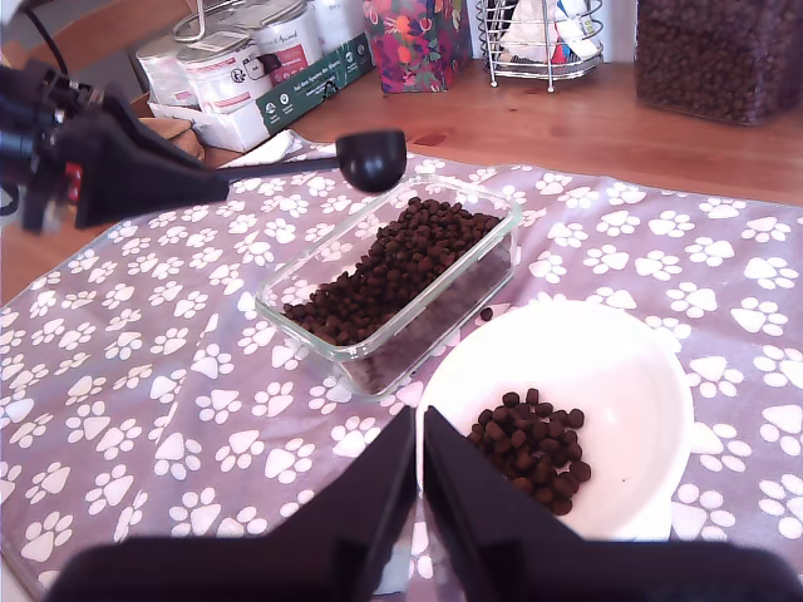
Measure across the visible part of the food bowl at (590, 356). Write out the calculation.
Actual size ≈ 12.5 cm
Opposite edges: (468, 337), (681, 473)
Size in the image = √((681 - 468)² + (473 - 337)²) = 253 px
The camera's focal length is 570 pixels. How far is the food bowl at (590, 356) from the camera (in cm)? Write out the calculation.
Distance from the camera = focal length · actual size / size in the image = 570 · 12.5 / 253 = 28.2 cm
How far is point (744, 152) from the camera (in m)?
0.51
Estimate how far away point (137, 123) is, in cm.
33.6
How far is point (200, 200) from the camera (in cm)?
34.7
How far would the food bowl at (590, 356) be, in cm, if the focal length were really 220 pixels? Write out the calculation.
Distance from the camera = focal length · actual size / size in the image = 220 · 12.5 / 253 = 10.9 cm
